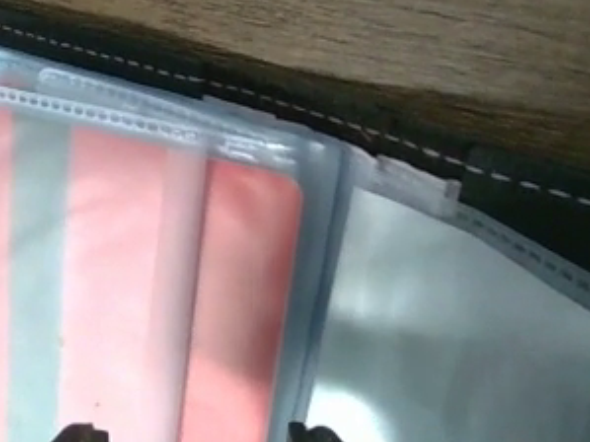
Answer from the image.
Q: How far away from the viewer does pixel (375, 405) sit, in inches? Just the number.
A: 4.1
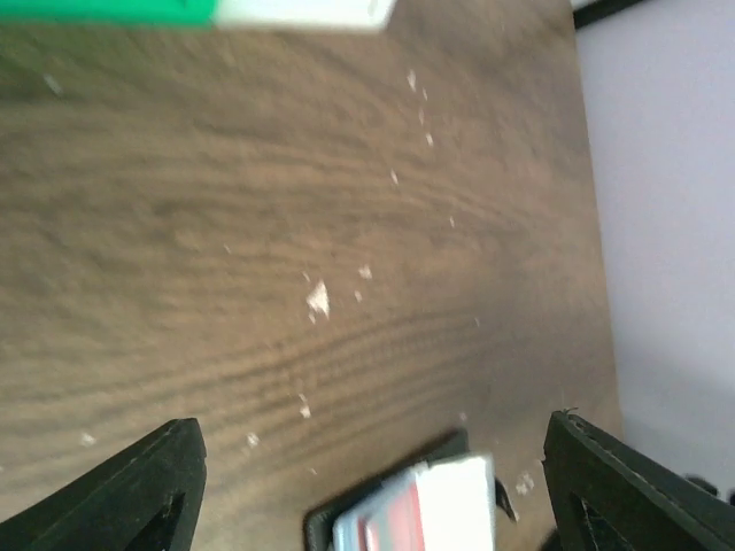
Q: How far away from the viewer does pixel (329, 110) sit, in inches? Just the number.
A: 10.4
